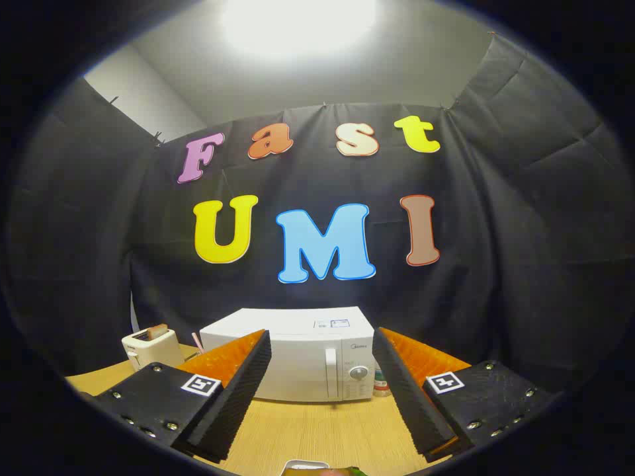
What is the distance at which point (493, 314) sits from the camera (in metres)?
0.605

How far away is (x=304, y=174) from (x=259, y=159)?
0.250 m

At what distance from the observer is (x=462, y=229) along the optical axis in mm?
718

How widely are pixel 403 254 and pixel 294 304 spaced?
460mm

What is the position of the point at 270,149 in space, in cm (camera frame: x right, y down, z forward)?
(-22.2, -48.3, 93.1)

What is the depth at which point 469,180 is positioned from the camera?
73.8 centimetres

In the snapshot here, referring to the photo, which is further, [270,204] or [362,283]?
[270,204]

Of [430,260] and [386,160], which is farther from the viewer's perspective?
[386,160]

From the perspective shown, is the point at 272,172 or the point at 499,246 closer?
the point at 499,246

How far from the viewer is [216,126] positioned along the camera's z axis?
1.015 metres

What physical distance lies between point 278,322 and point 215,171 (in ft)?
2.809

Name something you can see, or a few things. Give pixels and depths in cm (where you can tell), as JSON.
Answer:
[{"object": "food", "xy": [325, 475]}, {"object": "dial", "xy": [358, 373], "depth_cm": 36.4}, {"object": "white microwave", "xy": [292, 357], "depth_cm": 37.8}, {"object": "toaster", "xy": [151, 347]}, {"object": "desk", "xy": [311, 430]}]

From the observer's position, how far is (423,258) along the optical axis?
0.741 m

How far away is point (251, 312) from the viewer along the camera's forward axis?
59.3 centimetres

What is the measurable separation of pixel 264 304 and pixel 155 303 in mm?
591

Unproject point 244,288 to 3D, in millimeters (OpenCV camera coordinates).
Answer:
(-289, 226, 799)

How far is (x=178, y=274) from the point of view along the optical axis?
2.690 feet

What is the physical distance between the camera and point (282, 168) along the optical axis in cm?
89.6
